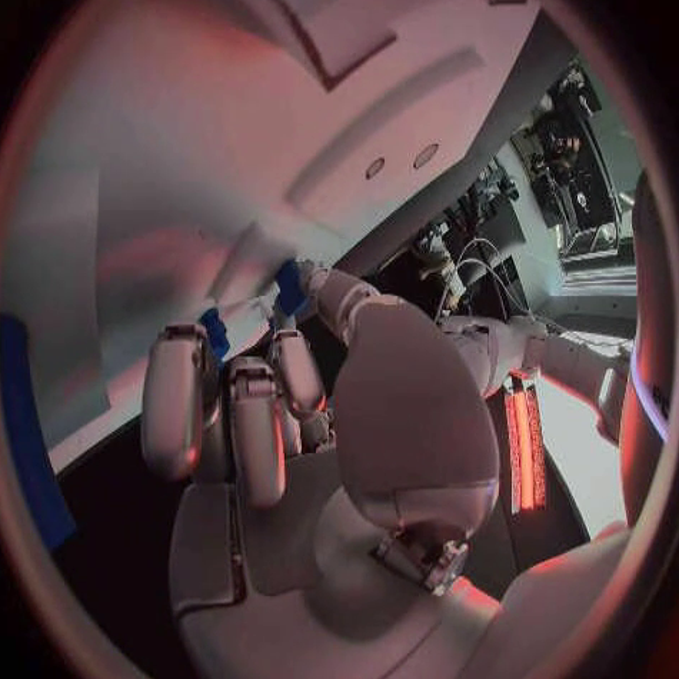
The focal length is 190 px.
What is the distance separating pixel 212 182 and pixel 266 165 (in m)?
0.020

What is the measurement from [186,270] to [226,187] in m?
0.037

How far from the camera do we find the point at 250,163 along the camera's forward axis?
0.050 m

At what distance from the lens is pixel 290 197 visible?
8.0 centimetres

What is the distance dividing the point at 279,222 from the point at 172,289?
2.32 inches

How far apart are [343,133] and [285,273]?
8.0 centimetres

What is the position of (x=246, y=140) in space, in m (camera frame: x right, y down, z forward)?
(-0.028, -0.048, 0.042)

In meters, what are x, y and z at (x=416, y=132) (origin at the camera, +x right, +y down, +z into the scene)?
(0.040, -0.085, 0.072)

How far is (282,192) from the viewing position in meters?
0.073

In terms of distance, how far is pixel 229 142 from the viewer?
39 mm

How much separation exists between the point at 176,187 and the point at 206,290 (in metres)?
0.063

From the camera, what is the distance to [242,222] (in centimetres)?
7.1

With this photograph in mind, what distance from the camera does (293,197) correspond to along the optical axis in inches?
3.12

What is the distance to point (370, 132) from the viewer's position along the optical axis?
6.3 centimetres

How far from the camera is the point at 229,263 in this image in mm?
87

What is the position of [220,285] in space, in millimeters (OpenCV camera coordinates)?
(-66, -25, 94)

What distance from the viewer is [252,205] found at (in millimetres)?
67
